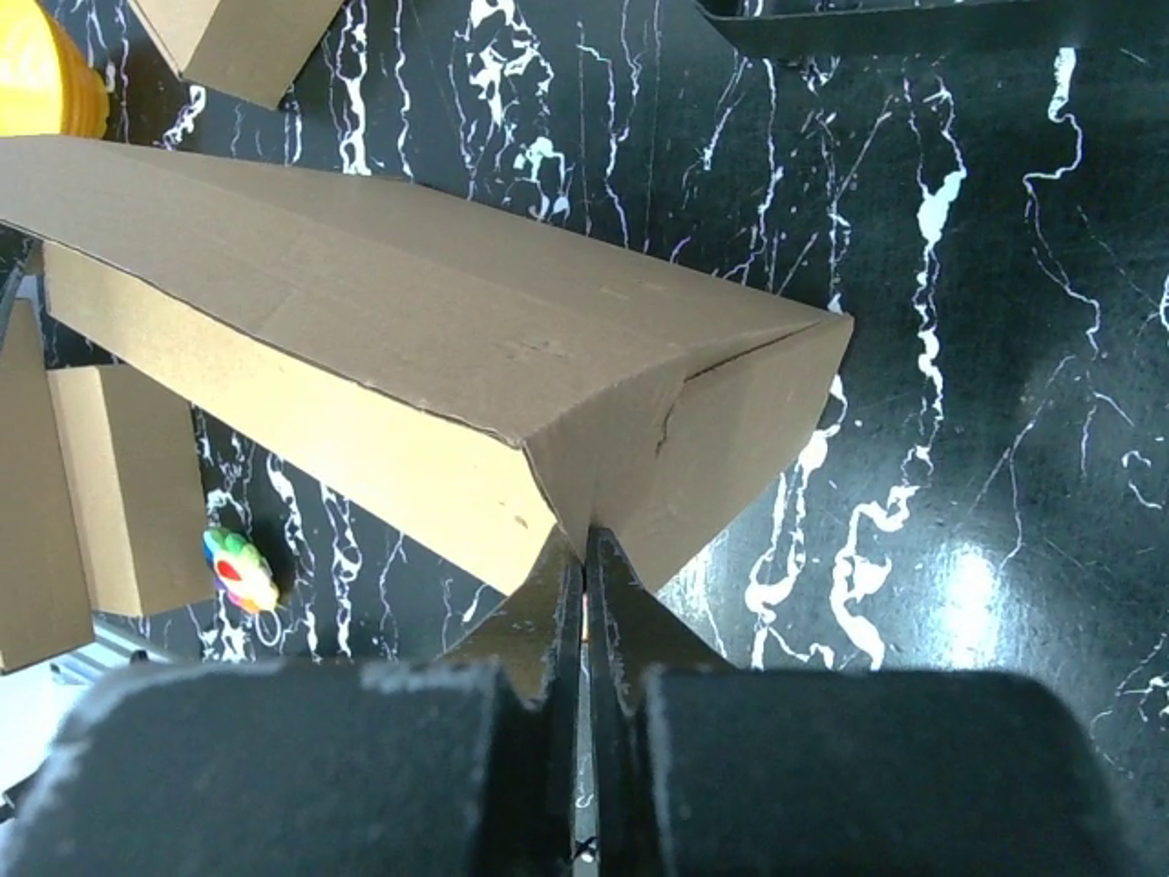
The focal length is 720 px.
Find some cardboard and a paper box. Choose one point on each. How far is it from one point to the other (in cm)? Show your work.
Cardboard: at (123, 428), depth ≈ 49.8 cm
Paper box: at (42, 580), depth ≈ 51.2 cm
Gap in the image plane ≈ 12.9 cm
Depth gap = 51.2 − 49.8 = 1.4 cm
Straight-line distance = √(gap in the image plane² + depth gap²) = √(12.9² + 1.4²) = 13.0 cm
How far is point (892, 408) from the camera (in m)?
0.300
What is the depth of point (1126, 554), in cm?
26.8
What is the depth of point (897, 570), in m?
0.310
